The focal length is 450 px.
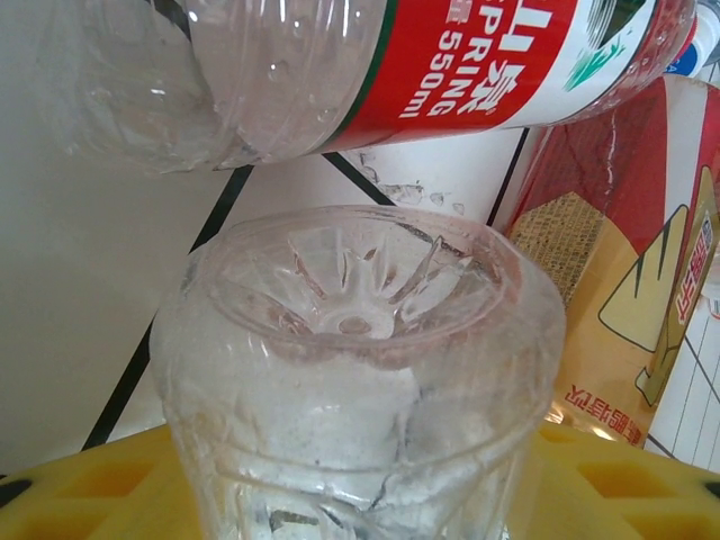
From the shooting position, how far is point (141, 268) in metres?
0.097

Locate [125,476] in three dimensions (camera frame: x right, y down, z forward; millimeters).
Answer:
(-38, 33, 71)

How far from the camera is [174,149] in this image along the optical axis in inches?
3.86

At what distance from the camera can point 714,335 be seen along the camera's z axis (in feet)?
1.579

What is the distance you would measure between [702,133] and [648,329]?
0.236 ft

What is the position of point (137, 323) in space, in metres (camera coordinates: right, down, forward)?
(-0.049, 0.011, 0.098)

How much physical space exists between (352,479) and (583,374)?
0.316 ft

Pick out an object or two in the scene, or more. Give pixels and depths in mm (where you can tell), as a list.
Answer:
- orange tea bottle (630,248): 139 mm
- clear unlabelled bottle (360,371)
- red-labelled bottle (450,68): 71 mm

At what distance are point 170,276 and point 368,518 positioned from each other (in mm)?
68

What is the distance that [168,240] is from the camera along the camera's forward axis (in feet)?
0.328

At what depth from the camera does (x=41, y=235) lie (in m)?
0.084

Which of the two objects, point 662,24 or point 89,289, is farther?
point 662,24

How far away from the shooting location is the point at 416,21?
0.199 ft

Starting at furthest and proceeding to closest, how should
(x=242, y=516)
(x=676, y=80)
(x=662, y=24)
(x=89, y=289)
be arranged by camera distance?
1. (x=676, y=80)
2. (x=662, y=24)
3. (x=89, y=289)
4. (x=242, y=516)

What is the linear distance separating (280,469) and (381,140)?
5.8cm

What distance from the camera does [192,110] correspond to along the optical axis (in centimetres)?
9.7

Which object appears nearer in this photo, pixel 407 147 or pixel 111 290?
pixel 111 290

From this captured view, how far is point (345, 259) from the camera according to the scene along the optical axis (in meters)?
0.119
